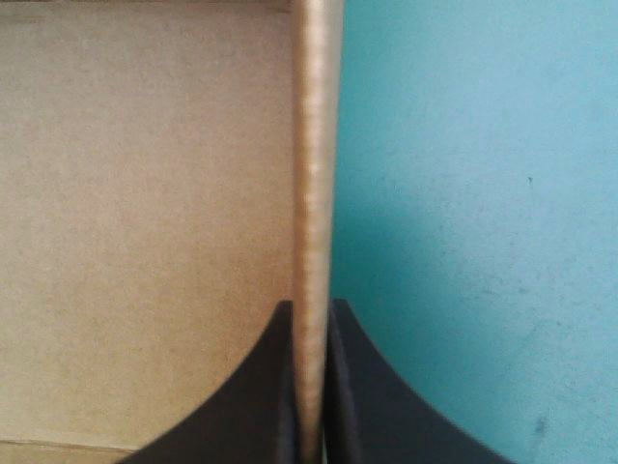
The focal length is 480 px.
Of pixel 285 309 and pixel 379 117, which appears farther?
pixel 379 117

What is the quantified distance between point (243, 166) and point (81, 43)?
0.214ft

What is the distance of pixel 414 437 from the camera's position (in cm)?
6.6

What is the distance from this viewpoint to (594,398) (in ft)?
0.90

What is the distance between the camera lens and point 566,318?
28.5cm

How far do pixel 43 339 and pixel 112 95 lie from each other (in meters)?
0.10

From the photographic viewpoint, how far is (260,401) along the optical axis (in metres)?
0.07

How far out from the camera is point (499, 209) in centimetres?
30.7

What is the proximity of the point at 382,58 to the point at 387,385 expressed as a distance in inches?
12.02

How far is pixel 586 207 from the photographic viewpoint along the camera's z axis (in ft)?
0.96

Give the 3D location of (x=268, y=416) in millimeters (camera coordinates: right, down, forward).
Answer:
(-6, 31, 71)

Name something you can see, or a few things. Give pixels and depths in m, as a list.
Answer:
- brown box (146, 193): 0.164 m
- teal-green cover (463, 193): 0.315 m

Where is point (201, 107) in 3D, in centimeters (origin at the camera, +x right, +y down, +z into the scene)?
(-3.5, -3.3, 15.6)

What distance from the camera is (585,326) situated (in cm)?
28.1

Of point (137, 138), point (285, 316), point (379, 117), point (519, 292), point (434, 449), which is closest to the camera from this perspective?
point (434, 449)

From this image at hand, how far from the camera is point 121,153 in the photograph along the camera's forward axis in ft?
0.53

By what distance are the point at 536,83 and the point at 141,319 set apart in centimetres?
28.1
